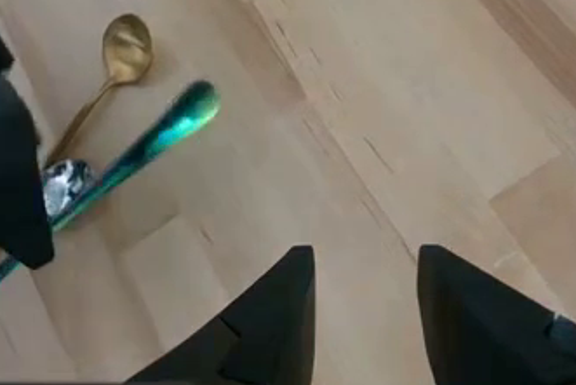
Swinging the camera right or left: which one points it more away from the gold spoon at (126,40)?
right
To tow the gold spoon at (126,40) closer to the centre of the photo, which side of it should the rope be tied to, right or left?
right
